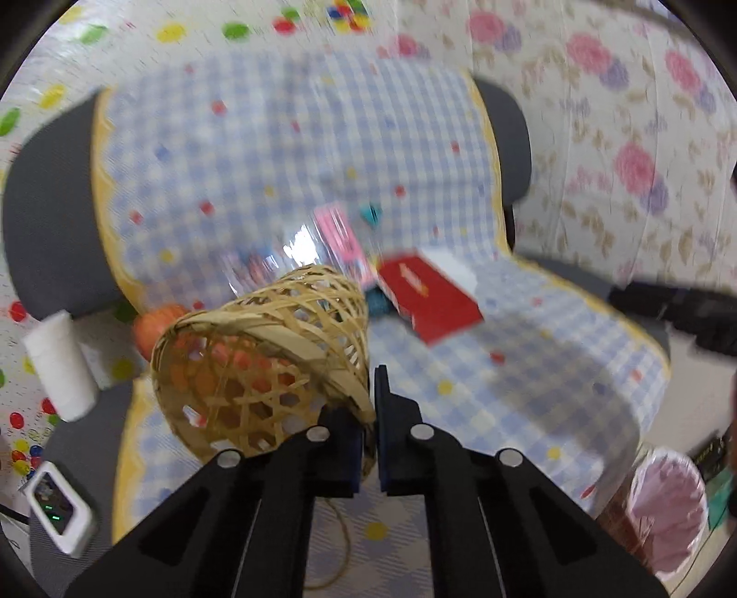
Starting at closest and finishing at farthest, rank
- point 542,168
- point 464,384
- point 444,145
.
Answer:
point 464,384 < point 444,145 < point 542,168

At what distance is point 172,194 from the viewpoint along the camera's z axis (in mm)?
224

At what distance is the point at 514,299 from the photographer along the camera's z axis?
33.4 centimetres

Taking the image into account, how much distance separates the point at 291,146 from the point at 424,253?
23.0cm

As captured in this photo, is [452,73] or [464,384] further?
[452,73]

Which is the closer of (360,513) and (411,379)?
(360,513)

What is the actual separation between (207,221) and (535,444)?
35.3 cm

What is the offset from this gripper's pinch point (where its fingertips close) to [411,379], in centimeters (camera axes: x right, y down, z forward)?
(3.6, 2.1, 9.4)

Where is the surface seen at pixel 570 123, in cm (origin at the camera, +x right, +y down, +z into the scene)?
(43.3, -40.0, 39.0)

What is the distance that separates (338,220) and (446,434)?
0.26 meters

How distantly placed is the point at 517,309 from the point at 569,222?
388 millimetres

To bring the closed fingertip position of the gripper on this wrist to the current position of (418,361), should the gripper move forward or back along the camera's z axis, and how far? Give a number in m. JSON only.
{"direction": "forward", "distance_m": 0.110}

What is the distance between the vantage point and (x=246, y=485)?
58 millimetres

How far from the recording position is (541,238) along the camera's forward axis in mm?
570

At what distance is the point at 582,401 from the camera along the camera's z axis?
0.596 ft

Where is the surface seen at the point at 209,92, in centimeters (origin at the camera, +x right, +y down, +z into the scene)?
(-17.4, -24.1, 20.6)

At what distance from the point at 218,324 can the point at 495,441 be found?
177 mm

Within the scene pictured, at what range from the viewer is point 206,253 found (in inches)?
10.63

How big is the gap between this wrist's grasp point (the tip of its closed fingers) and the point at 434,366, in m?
0.12

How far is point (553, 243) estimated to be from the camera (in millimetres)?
554

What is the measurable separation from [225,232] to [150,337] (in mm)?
140

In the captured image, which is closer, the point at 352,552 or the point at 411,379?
the point at 352,552

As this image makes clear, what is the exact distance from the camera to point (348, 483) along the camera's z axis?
0.209 ft

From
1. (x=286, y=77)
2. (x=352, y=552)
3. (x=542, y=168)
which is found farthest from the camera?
(x=542, y=168)

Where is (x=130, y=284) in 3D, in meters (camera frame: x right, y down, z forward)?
(-0.265, -0.029, 0.235)

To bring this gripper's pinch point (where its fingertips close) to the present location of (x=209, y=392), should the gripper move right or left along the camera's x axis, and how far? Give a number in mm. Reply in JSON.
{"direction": "left", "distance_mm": 72}

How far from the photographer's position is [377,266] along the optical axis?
33.7cm
